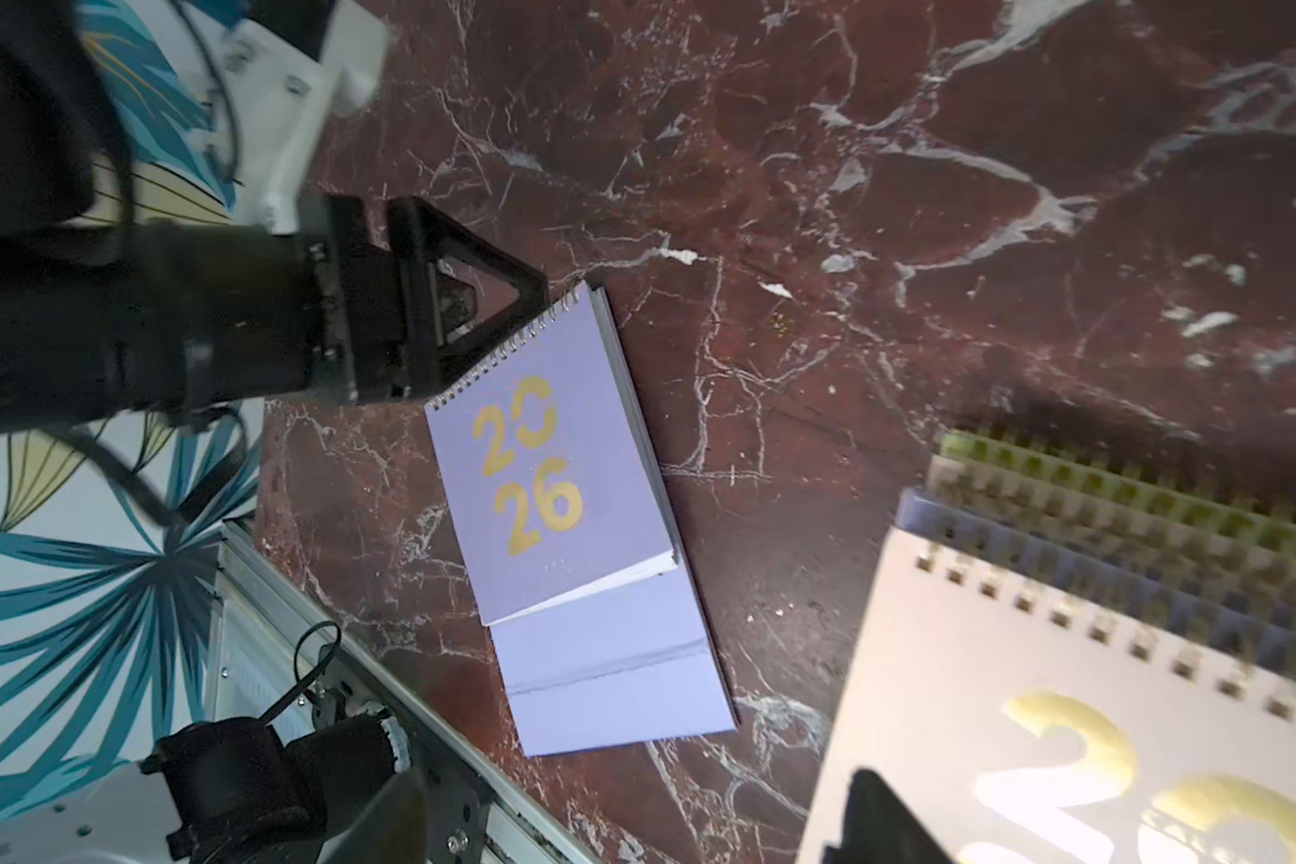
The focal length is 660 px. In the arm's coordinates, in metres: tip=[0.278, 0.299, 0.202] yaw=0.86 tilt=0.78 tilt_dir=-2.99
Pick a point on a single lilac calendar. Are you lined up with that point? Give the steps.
Single lilac calendar: pixel (572, 512)
Going straight down, the gripper lands at: (889, 619)
Offset right in the picture: about -0.180 m
Offset up in the picture: about 0.013 m
Picture right, in the arm's axes = (cos(yaw), sin(yaw)) = (cos(0.86), sin(0.86)) = (0.652, 0.758)
Picture up, in the arm's axes = (-sin(yaw), cos(yaw)) = (-0.758, 0.652)
Move = offset right * picture right + offset up * picture up = -0.180 * (0.652, 0.758) + 0.013 * (-0.758, 0.652) = (-0.127, -0.128) m
Goal = tip + move = (0.278, 0.299) + (-0.127, -0.128) = (0.151, 0.171) m
Distance to move = sqrt((-0.127)^2 + (-0.128)^2) = 0.180 m
Lined up (within 0.02 m)? 0.180 >= 0.02, so no
